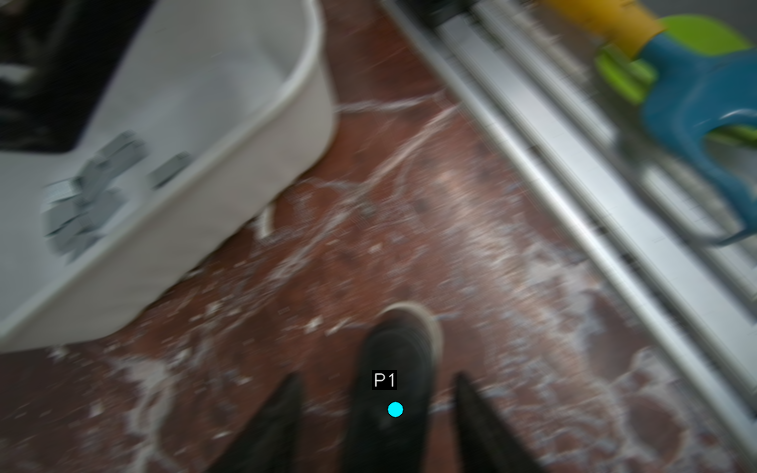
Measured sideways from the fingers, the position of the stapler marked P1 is 0.7 centimetres right.
